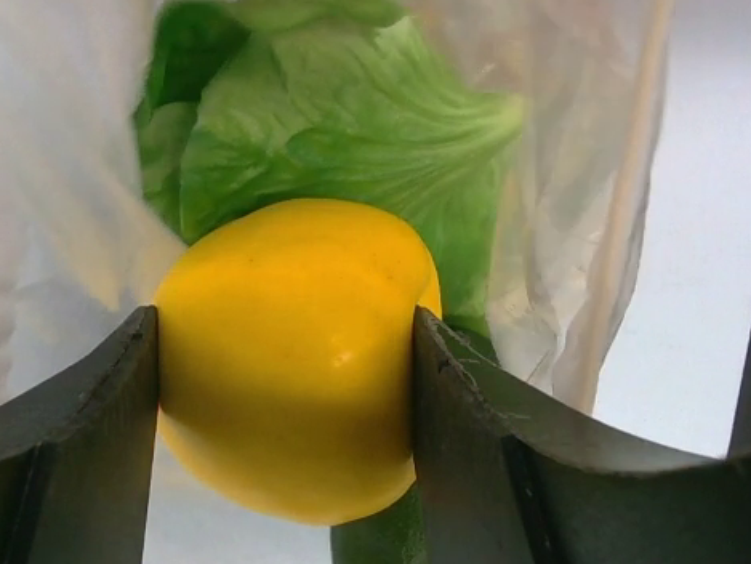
Measured at the fingertips, my distance to the yellow fruit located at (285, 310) is 22 millimetres.
